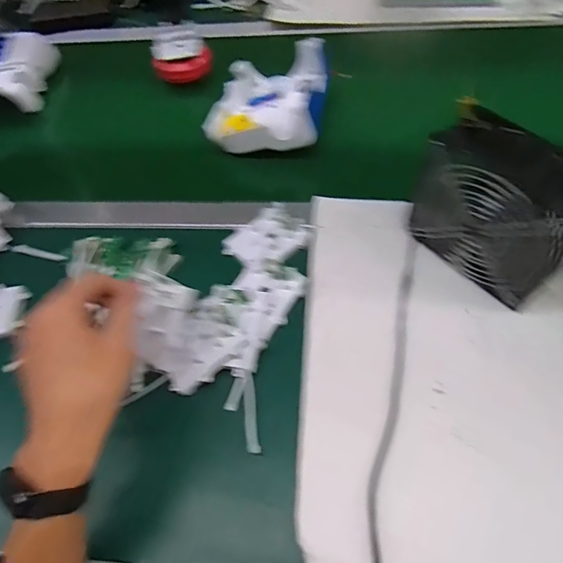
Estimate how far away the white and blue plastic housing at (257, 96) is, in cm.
61.2
